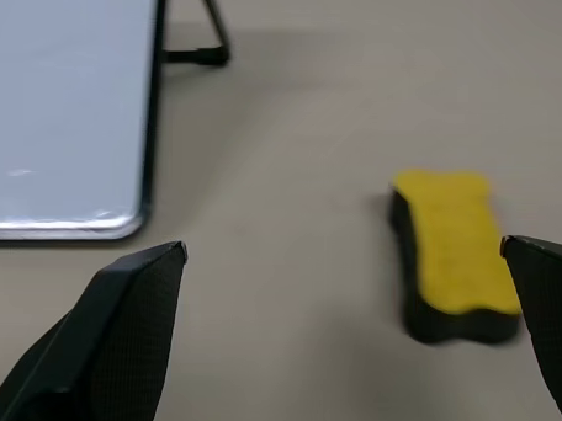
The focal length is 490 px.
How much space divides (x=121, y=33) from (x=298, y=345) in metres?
0.142

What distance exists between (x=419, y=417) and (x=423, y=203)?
7.7 cm

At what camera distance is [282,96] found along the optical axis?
0.269 m

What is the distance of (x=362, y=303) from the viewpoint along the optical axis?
16.6 centimetres

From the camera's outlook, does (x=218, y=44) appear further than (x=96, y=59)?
Yes

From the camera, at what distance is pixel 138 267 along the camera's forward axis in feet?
0.261

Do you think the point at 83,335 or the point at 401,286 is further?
the point at 401,286

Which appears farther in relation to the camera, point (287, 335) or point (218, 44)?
point (218, 44)

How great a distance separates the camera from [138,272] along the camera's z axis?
0.078 metres

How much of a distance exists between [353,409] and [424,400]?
0.021 metres

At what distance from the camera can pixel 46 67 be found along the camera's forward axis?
194mm

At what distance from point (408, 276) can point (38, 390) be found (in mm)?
136

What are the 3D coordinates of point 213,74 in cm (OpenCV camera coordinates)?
(-3.9, -8.0, 28.6)

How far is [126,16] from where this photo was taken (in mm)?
202

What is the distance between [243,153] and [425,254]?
0.104 meters

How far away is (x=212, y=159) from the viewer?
8.95 inches

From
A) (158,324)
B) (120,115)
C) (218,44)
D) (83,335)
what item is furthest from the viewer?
(218,44)

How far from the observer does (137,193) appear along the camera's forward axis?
0.180m

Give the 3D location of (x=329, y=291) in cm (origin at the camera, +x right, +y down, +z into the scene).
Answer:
(1.7, 2.8, 17.0)

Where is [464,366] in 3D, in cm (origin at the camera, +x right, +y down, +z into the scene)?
(5.7, 4.8, 14.8)

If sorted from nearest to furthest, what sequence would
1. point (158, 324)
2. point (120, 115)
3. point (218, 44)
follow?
point (158, 324), point (120, 115), point (218, 44)

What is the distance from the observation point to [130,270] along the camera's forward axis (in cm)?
7.8

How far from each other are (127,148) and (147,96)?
2.3 centimetres
